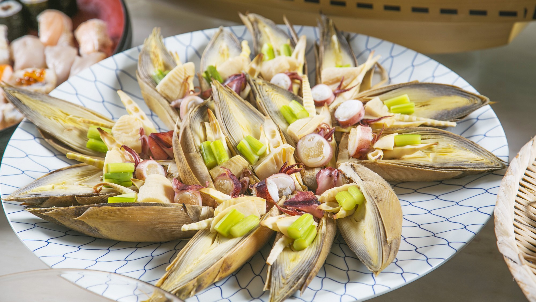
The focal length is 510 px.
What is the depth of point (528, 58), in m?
0.521
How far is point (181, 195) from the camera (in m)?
0.363
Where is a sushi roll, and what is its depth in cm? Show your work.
Location: (33, 79)
Opposite edges: (9, 78), (56, 81)
Apparent span = √((56 - 9)² + (81 - 78)²) = 47 px
True span ≈ 4.8 cm
Distance from the camera = focal length · true span / apparent span = 510 · 4.8 / 47 = 52.1 cm
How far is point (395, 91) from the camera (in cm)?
42.9
